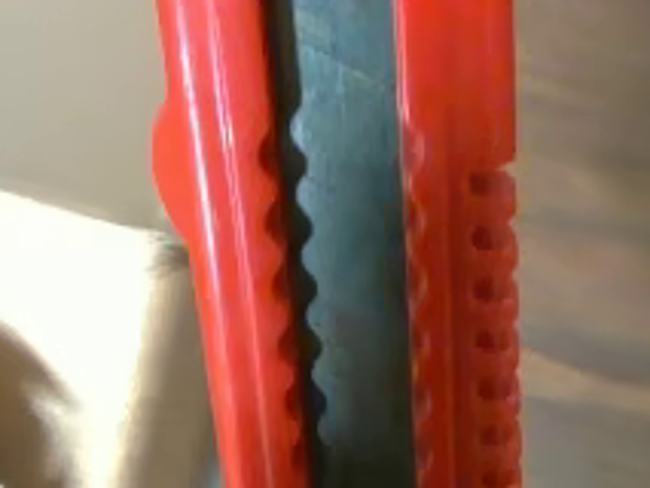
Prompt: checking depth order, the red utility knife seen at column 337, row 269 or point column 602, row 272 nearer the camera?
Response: The red utility knife seen at column 337, row 269, I think.

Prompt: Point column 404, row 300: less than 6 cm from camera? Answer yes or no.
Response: no

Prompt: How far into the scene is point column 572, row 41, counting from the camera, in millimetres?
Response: Point column 572, row 41 sits about 248 mm away.

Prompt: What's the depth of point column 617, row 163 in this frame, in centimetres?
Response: 25.0 cm from the camera.

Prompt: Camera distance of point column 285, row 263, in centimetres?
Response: Maybe 7.3 cm.

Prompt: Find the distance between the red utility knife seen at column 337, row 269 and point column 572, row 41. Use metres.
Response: About 0.191 m, straight-line.

